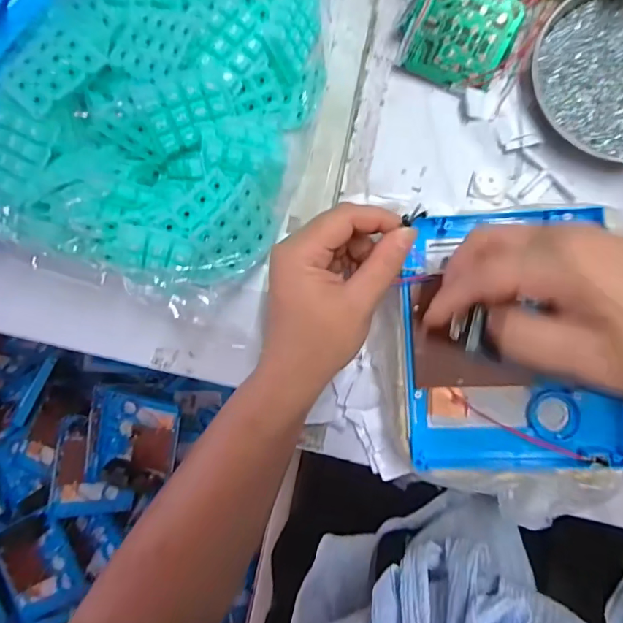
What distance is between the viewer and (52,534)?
0.875m

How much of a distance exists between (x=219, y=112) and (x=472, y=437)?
0.278 meters

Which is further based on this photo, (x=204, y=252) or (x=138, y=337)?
(x=138, y=337)

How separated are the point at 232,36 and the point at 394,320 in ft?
0.735

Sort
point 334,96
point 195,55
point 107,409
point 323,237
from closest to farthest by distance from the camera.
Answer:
1. point 323,237
2. point 195,55
3. point 334,96
4. point 107,409

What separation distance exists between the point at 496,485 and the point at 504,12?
1.081 ft

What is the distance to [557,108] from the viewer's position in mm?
308

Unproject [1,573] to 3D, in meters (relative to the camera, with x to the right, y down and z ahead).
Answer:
(-0.538, 0.446, 0.906)

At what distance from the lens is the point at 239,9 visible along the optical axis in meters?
0.295

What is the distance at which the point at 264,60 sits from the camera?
0.302 meters

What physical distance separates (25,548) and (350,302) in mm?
899

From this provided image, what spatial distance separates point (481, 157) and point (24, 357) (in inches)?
42.09

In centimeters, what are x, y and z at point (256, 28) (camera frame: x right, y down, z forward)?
(-3.8, -20.2, 29.8)

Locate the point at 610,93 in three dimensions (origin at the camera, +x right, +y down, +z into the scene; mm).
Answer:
(224, -164, 303)

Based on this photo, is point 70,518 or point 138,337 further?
point 70,518

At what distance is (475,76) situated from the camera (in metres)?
0.317

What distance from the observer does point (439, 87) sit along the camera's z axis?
329mm

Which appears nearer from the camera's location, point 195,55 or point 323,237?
point 323,237

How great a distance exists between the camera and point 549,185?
12.43 inches

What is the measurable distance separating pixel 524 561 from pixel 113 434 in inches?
26.86

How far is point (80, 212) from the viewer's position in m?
0.294

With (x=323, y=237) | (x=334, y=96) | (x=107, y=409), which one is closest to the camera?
(x=323, y=237)

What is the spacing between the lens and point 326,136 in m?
0.332
